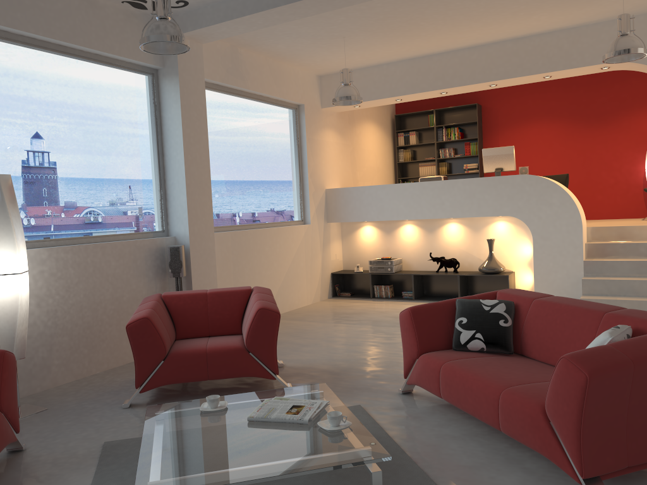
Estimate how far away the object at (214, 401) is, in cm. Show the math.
Opposite edges: (199, 407), (227, 404)
Physical size ~ 16.1 cm
Apparent size = sqrt((227 - 199)**2 + (407 - 404)**2) = 28 px
Focal length ~ 560 px
Depth = focal length * physical size / apparent size = 560 * 16.1 / 28 = 322.0 cm
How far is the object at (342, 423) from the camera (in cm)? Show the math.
Opposite edges: (317, 423), (352, 423)
Physical size ~ 17.8 cm
Apparent size = 352 - 317 = 35 px
Depth = focal length * physical size / apparent size = 560 * 17.8 / 35 = 284.8 cm
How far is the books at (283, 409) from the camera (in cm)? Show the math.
Opposite edges: (247, 420), (328, 401)
Physical size ~ 45.5 cm
Apparent size = sqrt((328 - 247)**2 + (420 - 401)**2) = 83 px
Depth = focal length * physical size / apparent size = 560 * 45.5 / 83 = 307.0 cm
